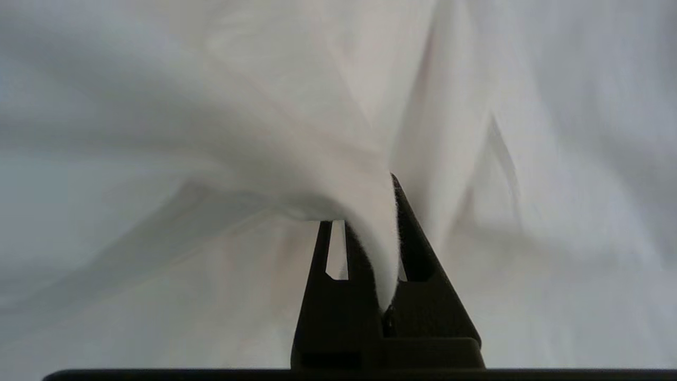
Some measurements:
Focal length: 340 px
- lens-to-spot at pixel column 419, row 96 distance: 15.7 centimetres
